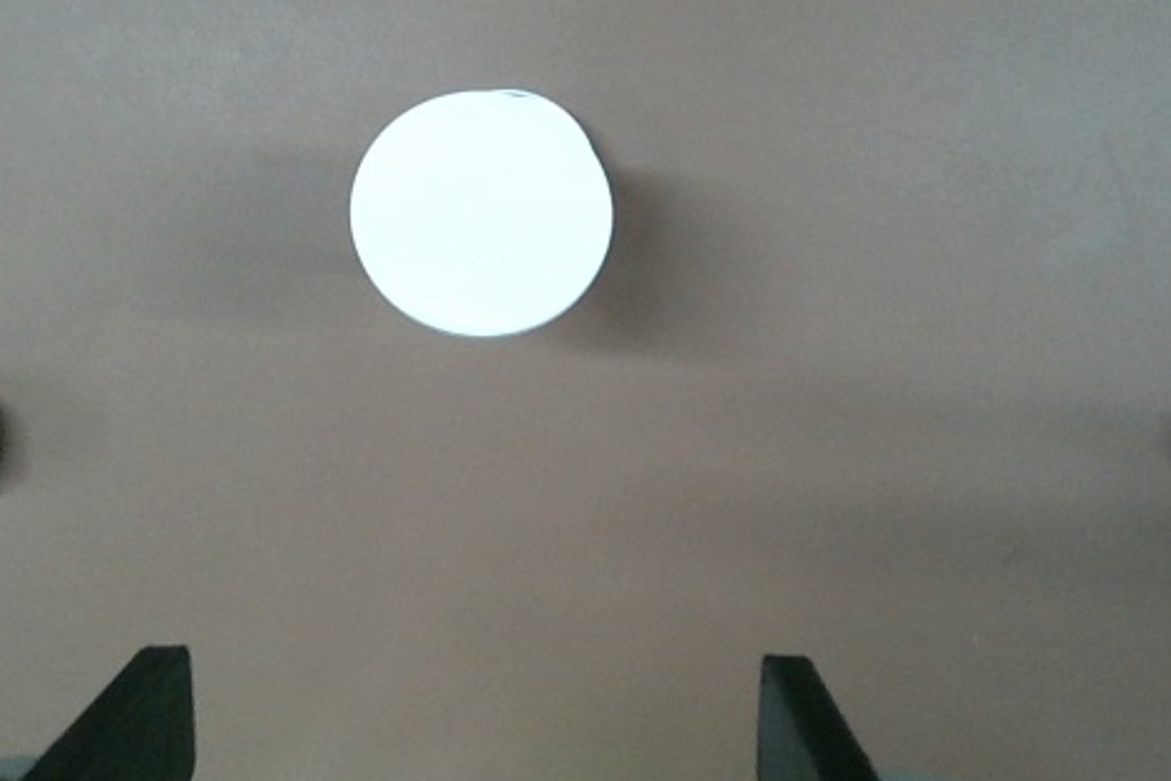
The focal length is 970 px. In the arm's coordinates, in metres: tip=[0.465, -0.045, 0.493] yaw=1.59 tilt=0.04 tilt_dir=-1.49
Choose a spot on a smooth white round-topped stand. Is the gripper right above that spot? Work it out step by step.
Smooth white round-topped stand: at (483, 215)
Spot straight below the gripper: (551, 370)
Offset right in the picture ~ -0.022 m
Offset up in the picture ~ 0.095 m
Picture right, in the arm's axes = (cos(yaw), sin(yaw)) = (cos(1.59), sin(1.59)) = (-0.019, 1.000)
Picture up, in the arm's axes = (-sin(yaw), cos(yaw)) = (-1.000, -0.019)
Move = offset right * picture right + offset up * picture up = -0.022 * (-0.019, 1.000) + 0.095 * (-1.000, -0.019) = (-0.095, -0.024) m
New position = tip + move = (0.465, -0.045) + (-0.095, -0.024) = (0.370, -0.069) m
Distance to move = sqrt((-0.095)**2 + (-0.024)**2) = 0.098 m
Lined up (within 0.02 m)? 0.098 >= 0.02, so no
